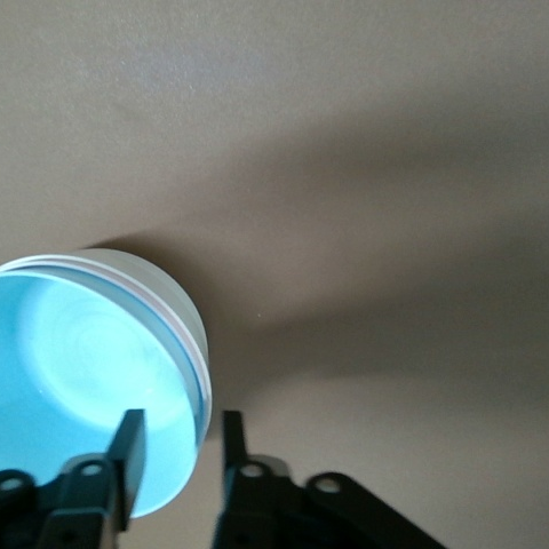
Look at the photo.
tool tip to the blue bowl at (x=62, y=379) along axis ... 6.5 centimetres
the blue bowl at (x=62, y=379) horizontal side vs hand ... left
